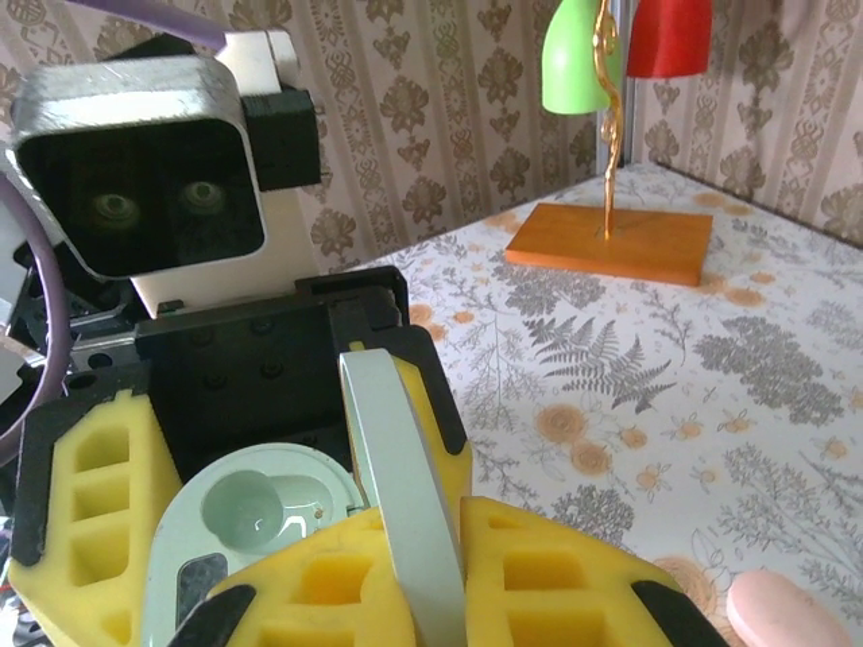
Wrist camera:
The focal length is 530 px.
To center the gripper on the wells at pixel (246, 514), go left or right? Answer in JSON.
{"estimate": "left"}
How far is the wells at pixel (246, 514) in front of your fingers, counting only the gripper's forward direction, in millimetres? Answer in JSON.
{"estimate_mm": 8}
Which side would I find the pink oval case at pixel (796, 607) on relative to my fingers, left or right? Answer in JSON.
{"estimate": "right"}
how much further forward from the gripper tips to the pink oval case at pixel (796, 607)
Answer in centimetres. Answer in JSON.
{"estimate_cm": 11.8}
